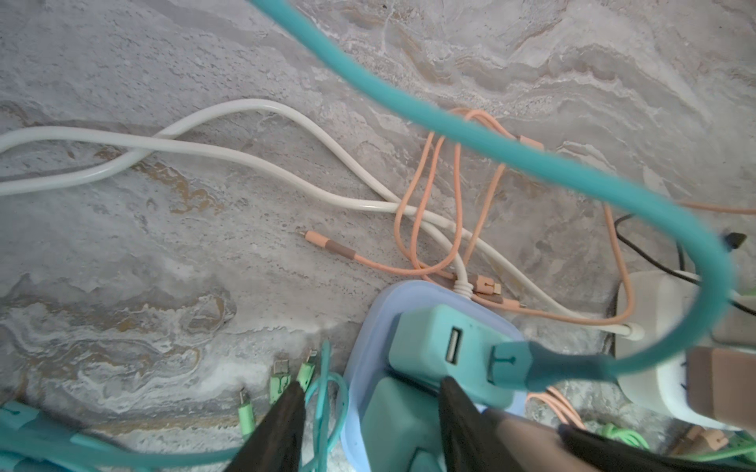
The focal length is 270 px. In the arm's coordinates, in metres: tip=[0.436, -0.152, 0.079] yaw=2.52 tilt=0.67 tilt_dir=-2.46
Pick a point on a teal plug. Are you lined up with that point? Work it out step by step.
Teal plug: pixel (442, 343)
Where the gripper would land if it went straight down: (355, 369)
Gap right in the picture ≈ 0.026 m
Gap up in the picture ≈ 0.016 m
Picture right, in the arm's axes = (cos(yaw), sin(yaw)) = (cos(2.52), sin(2.52)) = (-0.813, 0.582)
Picture up, in the arm's axes = (-sin(yaw), cos(yaw)) = (-0.582, -0.813)
Move = gap right × picture right + gap up × picture up = 0.026 × (-0.813, 0.582) + 0.016 × (-0.582, -0.813) = (-0.030, 0.002) m
Target = tip + move = (0.436, -0.152) + (-0.030, 0.002) = (0.406, -0.150) m
Distance to move = √((-0.030)² + 0.002²) = 0.030 m
Lined up (within 0.02 m)? 0.030 ≥ 0.02, so no
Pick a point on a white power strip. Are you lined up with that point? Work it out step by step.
White power strip: pixel (655, 387)
Where the gripper would land if it went straight down: (355, 369)
Gap right in the picture ≈ 0.209 m
Gap up in the picture ≈ -0.027 m
Picture right, in the arm's axes = (cos(yaw), sin(yaw)) = (cos(2.52), sin(2.52)) = (-0.813, 0.582)
Picture up, in the arm's axes = (-sin(yaw), cos(yaw)) = (-0.582, -0.813)
Move = gap right × picture right + gap up × picture up = 0.209 × (-0.813, 0.582) + (-0.027) × (-0.582, -0.813) = (-0.154, 0.144) m
Target = tip + move = (0.436, -0.152) + (-0.154, 0.144) = (0.282, -0.008) m
Distance to move = √((-0.154)² + 0.144²) = 0.211 m
Lined up (within 0.02 m)? 0.211 ≥ 0.02, so no
